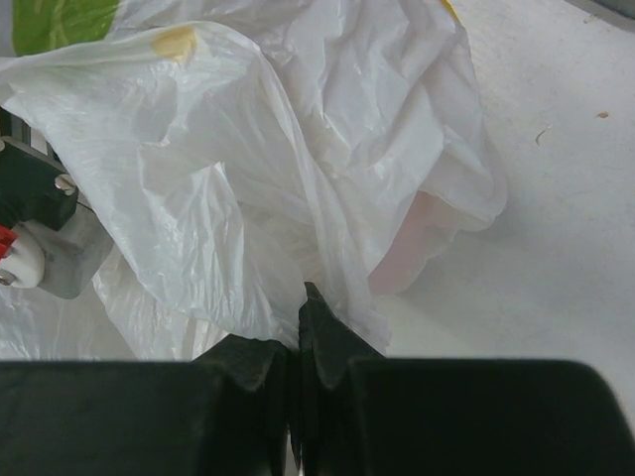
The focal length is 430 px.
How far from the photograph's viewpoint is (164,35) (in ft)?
0.395

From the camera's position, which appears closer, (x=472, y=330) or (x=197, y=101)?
(x=197, y=101)

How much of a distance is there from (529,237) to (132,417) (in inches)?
9.54

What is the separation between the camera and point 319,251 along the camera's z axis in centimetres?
13.5

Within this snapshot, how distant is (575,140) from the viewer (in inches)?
8.66

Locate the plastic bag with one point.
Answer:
(213, 169)

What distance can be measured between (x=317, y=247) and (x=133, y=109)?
6.6 centimetres

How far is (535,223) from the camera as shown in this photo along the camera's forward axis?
23.3cm

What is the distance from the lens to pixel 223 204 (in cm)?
11.1

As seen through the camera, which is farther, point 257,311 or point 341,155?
point 341,155

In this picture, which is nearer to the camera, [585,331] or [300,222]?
[300,222]

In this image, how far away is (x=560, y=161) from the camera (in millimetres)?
224

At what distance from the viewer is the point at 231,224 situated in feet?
0.362

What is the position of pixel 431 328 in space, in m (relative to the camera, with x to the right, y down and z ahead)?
(0.068, 0.054, 0.260)

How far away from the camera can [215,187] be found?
0.111m

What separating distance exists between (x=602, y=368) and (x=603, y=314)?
0.103ft

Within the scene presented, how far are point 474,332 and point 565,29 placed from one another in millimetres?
165

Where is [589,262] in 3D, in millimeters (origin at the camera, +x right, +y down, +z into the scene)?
(144, 13, 231)
